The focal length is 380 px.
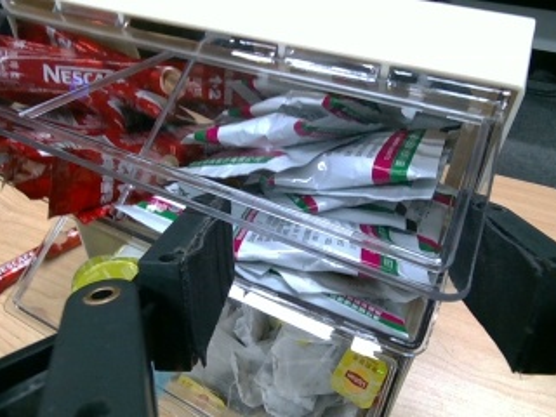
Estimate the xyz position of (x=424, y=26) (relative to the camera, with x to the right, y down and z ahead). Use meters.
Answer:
(0.060, -0.074, 0.149)

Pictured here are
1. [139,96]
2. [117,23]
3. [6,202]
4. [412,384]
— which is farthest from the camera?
[6,202]

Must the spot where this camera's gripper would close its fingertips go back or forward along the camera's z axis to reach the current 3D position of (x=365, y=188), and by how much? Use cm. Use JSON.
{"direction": "forward", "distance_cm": 3.7}

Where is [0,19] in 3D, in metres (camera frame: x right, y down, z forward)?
(-0.151, -0.104, 0.220)

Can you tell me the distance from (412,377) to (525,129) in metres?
1.571

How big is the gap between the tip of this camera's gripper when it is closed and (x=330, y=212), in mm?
50

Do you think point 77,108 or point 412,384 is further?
point 412,384

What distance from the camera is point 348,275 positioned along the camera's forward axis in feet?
0.457

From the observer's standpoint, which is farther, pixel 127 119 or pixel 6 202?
pixel 6 202

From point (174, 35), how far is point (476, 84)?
13.6 cm

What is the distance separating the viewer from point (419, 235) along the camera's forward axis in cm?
16.6

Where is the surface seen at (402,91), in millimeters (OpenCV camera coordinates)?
(47, -44, 138)

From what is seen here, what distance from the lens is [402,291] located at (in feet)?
0.441

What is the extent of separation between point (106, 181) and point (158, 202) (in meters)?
0.022

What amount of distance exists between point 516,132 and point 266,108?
1.647m

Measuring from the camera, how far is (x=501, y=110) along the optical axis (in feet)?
0.399

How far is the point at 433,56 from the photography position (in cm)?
13.2

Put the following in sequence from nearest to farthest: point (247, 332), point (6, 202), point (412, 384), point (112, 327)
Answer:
1. point (112, 327)
2. point (247, 332)
3. point (412, 384)
4. point (6, 202)

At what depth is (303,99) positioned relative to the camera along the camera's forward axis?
16.7cm

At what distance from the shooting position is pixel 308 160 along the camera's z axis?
0.499ft

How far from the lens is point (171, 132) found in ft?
0.599

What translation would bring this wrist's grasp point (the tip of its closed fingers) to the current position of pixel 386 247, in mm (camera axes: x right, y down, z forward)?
(22, 8, 27)

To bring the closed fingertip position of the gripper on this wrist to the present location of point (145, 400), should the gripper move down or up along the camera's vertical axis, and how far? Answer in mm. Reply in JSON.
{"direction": "down", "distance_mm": 17}

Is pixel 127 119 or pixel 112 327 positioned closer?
pixel 112 327

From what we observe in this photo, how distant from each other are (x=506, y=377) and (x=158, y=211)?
0.968 ft

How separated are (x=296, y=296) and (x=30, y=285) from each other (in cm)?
36.4

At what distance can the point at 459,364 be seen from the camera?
0.974 ft
